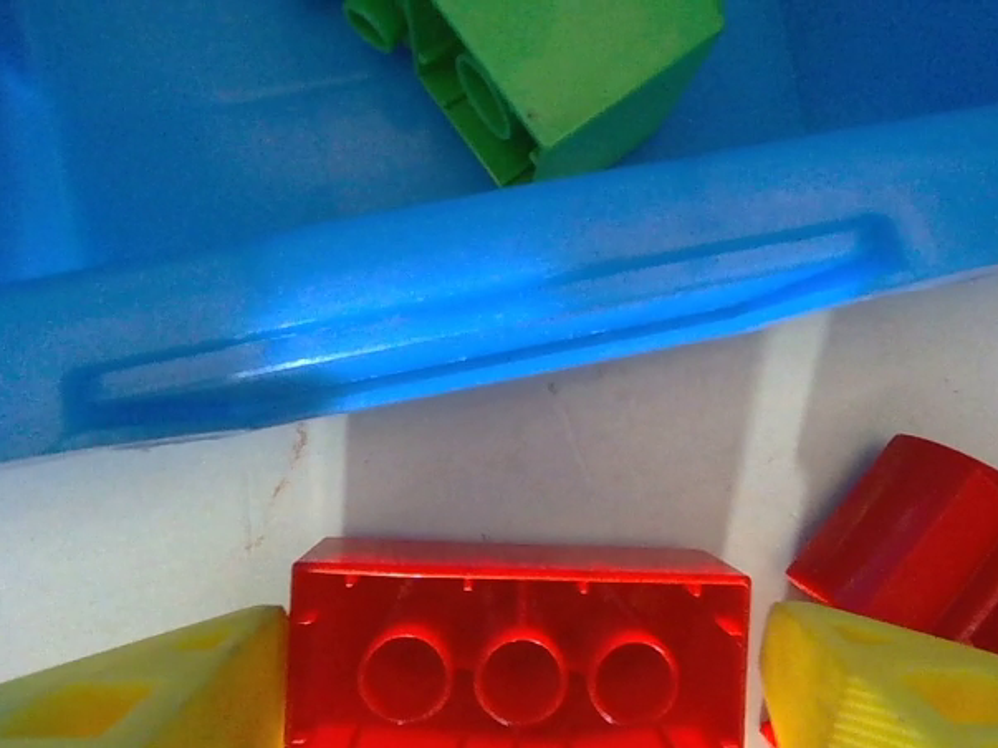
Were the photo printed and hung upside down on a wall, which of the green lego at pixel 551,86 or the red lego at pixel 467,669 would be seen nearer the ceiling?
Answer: the red lego
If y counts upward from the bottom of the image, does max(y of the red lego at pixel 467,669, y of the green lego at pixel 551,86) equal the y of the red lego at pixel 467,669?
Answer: no
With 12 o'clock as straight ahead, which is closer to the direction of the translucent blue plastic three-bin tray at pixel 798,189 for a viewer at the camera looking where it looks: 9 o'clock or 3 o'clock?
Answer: 3 o'clock
